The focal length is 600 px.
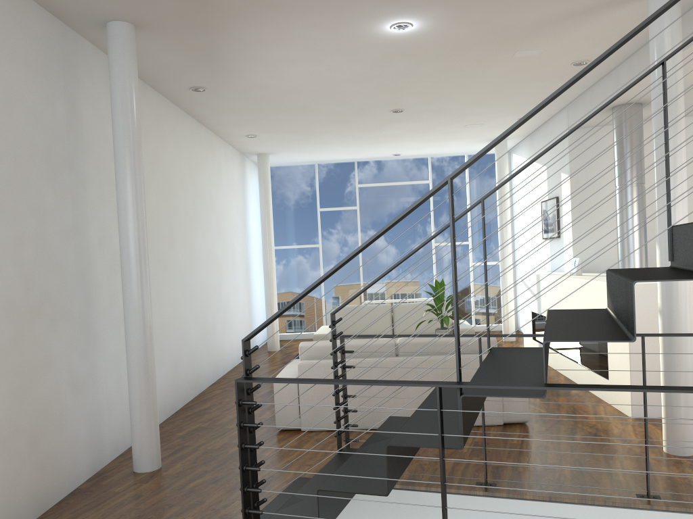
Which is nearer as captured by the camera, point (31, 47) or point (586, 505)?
point (586, 505)

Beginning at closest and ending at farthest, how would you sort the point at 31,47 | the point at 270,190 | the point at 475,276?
the point at 31,47 < the point at 270,190 < the point at 475,276

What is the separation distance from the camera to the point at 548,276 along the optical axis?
545 cm

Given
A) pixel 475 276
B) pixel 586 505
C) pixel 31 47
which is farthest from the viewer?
pixel 475 276

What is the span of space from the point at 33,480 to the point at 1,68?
1819 millimetres

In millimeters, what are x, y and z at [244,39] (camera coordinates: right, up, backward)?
(-595, 1378, -3504)

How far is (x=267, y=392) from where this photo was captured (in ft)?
16.5

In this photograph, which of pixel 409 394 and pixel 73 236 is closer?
pixel 73 236

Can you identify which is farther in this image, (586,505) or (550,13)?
(550,13)

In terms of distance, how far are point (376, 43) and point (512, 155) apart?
185 inches

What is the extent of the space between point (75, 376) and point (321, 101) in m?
2.98

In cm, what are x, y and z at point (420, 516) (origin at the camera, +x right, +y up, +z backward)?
(35, -115, -284)

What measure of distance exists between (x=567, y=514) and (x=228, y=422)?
7.69 ft

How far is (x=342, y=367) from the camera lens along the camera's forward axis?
3009 millimetres

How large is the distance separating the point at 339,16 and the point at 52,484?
9.09ft

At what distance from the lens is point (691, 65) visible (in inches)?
148

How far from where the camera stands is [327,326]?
6.61 m

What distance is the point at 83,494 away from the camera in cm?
295

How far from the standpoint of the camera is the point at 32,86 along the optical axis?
2.82 m

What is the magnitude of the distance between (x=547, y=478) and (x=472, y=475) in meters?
0.35

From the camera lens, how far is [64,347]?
300 centimetres

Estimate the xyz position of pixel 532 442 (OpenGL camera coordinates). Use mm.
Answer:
(1058, -949, -3403)

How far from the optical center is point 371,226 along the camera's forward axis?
8.25 metres
